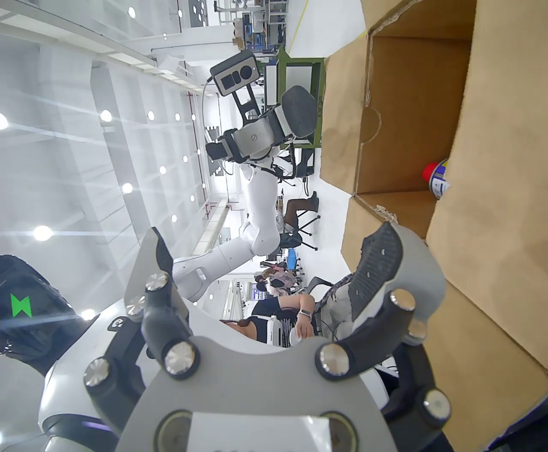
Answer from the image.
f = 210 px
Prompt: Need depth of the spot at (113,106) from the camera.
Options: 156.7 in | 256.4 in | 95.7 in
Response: 156.7 in

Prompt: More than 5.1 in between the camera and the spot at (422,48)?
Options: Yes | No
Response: Yes

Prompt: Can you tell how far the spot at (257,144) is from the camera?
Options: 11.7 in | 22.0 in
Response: 11.7 in

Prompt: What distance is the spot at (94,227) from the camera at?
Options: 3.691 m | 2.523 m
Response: 3.691 m

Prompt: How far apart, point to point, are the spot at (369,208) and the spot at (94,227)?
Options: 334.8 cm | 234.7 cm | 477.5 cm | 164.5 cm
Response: 477.5 cm

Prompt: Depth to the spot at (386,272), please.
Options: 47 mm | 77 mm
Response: 77 mm

